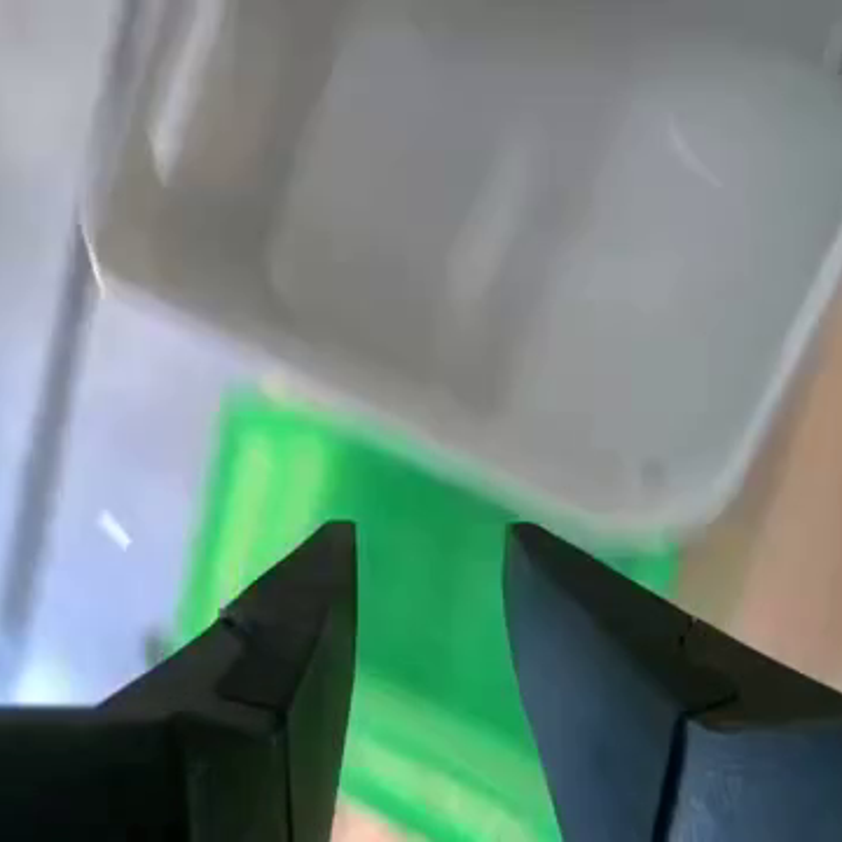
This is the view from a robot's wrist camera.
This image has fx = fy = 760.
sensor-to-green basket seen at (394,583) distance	11.4 inches.
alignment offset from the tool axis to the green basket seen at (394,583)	0.1 inches to the left; 3.9 inches down.
